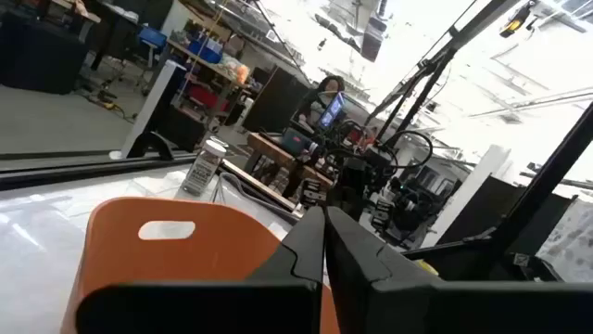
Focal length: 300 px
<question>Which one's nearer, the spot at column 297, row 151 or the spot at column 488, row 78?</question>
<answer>the spot at column 297, row 151</answer>
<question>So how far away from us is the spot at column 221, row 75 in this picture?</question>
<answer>around 4.46 metres</answer>
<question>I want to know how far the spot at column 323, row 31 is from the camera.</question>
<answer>around 4.75 metres</answer>
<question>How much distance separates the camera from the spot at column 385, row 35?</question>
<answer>around 4.19 metres</answer>
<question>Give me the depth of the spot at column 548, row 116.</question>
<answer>around 3.99 metres</answer>
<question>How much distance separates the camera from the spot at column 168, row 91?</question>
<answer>around 2.39 metres</answer>
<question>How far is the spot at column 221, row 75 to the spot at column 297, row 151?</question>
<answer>around 2.99 metres</answer>
